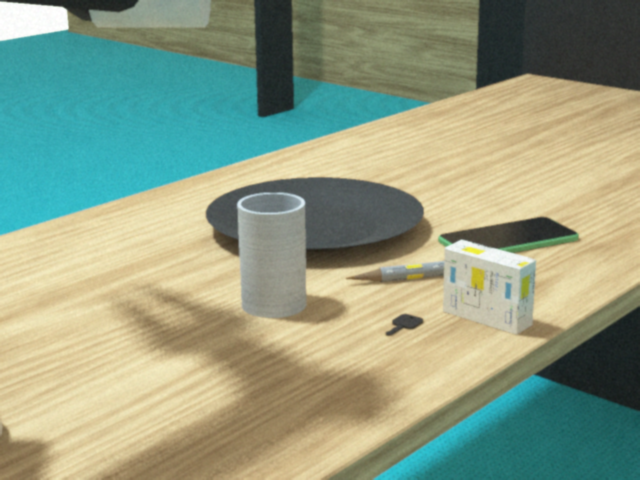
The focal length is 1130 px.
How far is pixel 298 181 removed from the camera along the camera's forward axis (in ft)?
4.80

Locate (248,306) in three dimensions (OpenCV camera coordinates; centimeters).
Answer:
(-7.1, 6.6, 112.3)

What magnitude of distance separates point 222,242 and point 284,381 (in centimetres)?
35.7

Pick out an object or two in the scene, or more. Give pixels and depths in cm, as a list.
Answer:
- plate (330, 210): 140.6 cm
- box (489, 286): 107.8 cm

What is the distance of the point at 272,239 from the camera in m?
1.09

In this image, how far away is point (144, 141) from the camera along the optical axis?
4.06 meters

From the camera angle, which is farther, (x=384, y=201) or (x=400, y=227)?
(x=384, y=201)

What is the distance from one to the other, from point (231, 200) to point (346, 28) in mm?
3470

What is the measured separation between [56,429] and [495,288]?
1.393 ft

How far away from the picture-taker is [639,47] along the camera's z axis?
1984 millimetres

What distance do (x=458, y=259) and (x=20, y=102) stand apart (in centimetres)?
384.2

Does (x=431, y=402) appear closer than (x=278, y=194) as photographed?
Yes

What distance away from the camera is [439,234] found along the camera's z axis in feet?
4.37

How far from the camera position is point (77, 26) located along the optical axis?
610.0 centimetres

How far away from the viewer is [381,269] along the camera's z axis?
119.2 centimetres

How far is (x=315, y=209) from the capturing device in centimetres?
141.1

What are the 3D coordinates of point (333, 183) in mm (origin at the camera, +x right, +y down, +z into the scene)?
(17, -73, 1458)

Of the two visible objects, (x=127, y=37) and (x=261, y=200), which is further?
(x=127, y=37)
